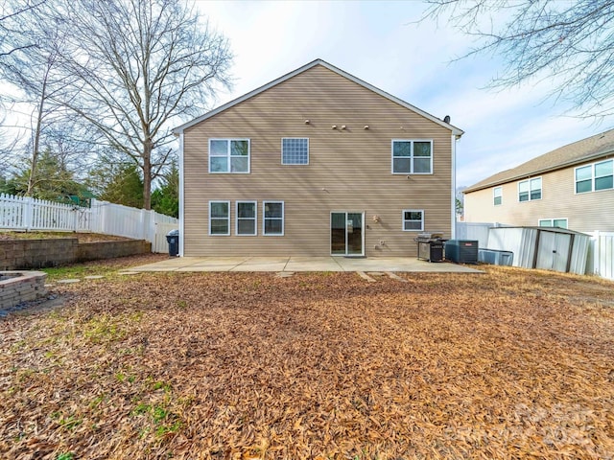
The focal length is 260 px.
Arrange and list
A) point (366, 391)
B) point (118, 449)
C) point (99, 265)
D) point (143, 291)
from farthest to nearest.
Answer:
point (99, 265) > point (143, 291) > point (366, 391) > point (118, 449)

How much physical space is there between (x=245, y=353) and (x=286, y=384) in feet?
2.33

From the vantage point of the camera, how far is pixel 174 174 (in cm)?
1667

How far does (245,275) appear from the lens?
7.20 meters

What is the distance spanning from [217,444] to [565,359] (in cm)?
328

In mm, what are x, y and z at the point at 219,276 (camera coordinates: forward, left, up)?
(7051, 2348, -1245)

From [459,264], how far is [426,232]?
6.87ft

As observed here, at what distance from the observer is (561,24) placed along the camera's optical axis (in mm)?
4180

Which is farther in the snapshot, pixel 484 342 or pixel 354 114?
pixel 354 114

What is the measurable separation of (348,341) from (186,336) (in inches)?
74.4

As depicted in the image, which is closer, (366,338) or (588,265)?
(366,338)

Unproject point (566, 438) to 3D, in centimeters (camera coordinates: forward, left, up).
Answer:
(161, -159, -128)

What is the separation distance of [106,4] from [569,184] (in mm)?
25239

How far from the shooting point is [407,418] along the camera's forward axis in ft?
5.85

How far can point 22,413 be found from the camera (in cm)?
181

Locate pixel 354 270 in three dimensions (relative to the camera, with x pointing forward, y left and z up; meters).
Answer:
(8.00, -1.44, -1.24)

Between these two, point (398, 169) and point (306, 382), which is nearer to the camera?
point (306, 382)

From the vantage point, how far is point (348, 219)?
11.6 metres

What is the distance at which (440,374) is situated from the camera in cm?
234

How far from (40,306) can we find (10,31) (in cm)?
633

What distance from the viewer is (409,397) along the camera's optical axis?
2.01 meters

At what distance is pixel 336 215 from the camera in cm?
1155

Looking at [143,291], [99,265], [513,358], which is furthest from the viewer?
[99,265]
